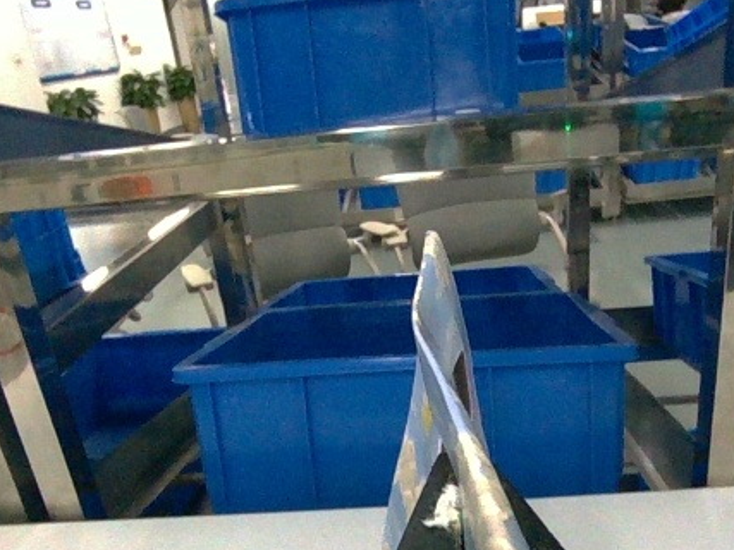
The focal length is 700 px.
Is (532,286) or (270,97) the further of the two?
(532,286)

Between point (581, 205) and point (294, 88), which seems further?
point (581, 205)

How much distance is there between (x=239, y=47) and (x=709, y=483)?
0.68 meters

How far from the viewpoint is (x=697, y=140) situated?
0.52 metres

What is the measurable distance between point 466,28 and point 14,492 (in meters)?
0.69

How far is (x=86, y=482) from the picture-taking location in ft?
2.30

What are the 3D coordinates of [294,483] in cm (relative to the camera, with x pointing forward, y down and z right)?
(72.2, 22.1, -7.5)

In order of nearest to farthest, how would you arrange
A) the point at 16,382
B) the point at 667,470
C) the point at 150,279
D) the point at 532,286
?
1. the point at 16,382
2. the point at 667,470
3. the point at 150,279
4. the point at 532,286

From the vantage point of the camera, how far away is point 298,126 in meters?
0.83

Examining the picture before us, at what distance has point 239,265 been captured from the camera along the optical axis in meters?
1.34

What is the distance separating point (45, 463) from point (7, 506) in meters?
0.08

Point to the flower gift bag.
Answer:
(435,360)

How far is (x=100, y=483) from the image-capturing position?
781mm

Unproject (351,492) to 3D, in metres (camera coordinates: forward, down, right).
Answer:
(0.719, 0.229, -0.015)

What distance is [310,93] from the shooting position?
0.83 meters

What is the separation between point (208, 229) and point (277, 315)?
1.040 ft

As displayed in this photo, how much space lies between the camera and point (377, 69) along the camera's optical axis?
2.668 feet

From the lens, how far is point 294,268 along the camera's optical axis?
1946mm
